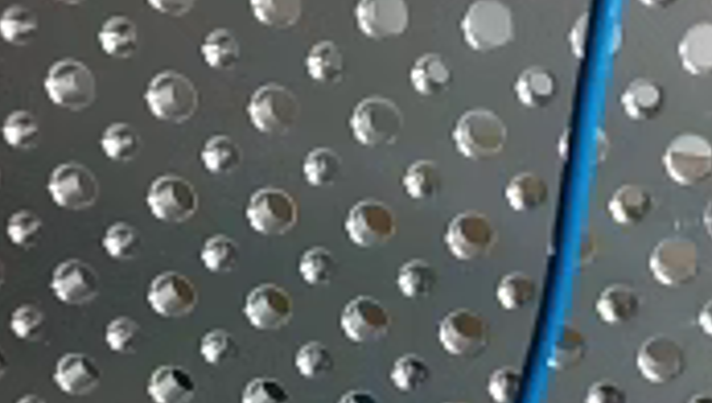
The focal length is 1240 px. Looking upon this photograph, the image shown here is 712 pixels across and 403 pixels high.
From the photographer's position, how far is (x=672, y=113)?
22.8cm

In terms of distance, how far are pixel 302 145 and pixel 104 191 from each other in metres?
0.042

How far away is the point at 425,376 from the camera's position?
253 mm

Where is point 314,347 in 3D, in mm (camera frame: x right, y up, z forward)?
(-9, -30, 255)

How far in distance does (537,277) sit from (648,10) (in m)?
0.055

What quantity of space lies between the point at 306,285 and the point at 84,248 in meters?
0.046

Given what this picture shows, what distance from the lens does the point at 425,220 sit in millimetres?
243

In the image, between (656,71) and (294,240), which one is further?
(294,240)

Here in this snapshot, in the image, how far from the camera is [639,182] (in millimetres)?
232

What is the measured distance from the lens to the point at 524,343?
244 millimetres

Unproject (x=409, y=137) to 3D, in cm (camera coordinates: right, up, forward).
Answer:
(1.0, 1.2, 24.1)

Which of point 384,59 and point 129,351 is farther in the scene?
point 129,351

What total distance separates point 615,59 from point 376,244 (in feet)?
0.193

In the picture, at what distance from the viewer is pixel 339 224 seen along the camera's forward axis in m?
0.247

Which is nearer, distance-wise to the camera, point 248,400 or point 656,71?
point 656,71

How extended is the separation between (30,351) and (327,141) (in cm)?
8.0

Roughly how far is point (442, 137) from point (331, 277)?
0.122 ft

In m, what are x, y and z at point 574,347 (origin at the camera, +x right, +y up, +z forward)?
(0.044, -0.029, 0.245)

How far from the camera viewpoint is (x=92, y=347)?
26.6 cm

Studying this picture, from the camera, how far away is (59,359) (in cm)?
26.8

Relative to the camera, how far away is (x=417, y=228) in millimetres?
244
